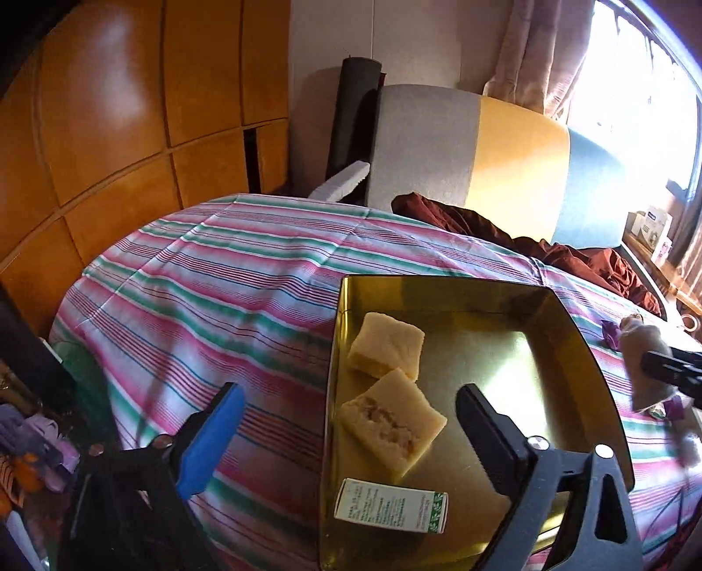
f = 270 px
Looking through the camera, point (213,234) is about 46.7 centimetres away.
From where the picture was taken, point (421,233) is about 45.6 centimetres away.
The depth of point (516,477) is 5.7 centimetres.
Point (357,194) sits 99.5 centimetres from the camera.
